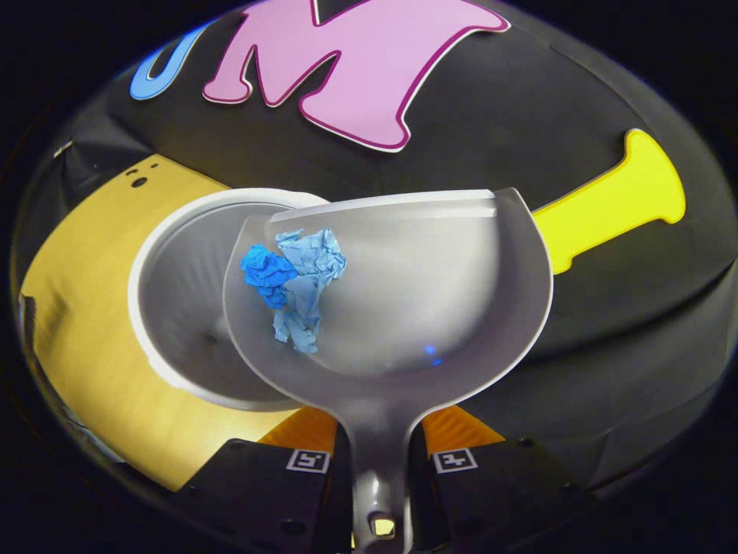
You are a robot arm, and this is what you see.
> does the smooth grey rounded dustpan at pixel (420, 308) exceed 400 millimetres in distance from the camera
no
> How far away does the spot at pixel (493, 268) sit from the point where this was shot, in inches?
around 5.9 inches
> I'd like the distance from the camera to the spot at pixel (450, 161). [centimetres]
around 23.7 centimetres
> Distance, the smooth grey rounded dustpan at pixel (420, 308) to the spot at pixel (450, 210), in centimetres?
around 8.1 centimetres
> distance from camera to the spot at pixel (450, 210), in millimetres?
around 162 millimetres
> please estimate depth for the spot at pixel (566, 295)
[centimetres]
around 32.3 centimetres
